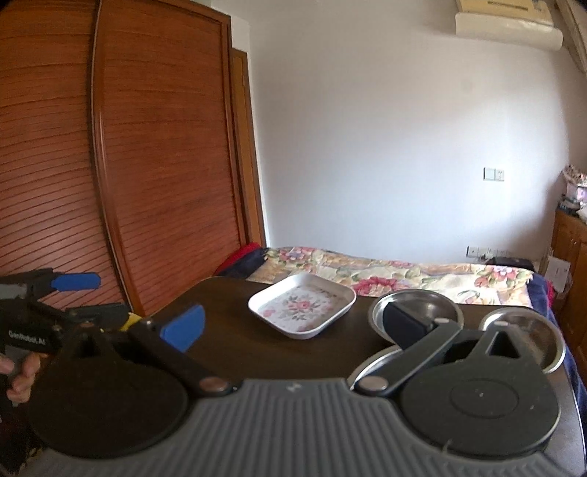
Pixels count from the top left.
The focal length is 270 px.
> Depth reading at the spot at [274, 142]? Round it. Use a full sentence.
The spot at [274, 142] sits 7 ft from the camera.
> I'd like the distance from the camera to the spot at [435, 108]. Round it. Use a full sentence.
The range from the camera to the spot at [435, 108] is 5 ft.
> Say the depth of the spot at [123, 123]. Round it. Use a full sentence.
The spot at [123, 123] lies at roughly 2 ft from the camera.
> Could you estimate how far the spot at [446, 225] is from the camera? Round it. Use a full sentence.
Seen from the camera, the spot at [446, 225] lies at a depth of 6 ft.
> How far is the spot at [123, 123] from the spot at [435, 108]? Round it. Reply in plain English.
Straight-line distance, the spot at [123, 123] to the spot at [435, 108]: 6 ft.
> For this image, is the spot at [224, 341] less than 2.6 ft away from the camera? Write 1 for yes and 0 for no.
1
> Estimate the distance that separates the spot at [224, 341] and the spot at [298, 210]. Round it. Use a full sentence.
The real-world distance between the spot at [224, 341] and the spot at [298, 210] is approximately 6 ft.
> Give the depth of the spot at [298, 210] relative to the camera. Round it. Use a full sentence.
The distance between the lens and the spot at [298, 210] is 7 ft.
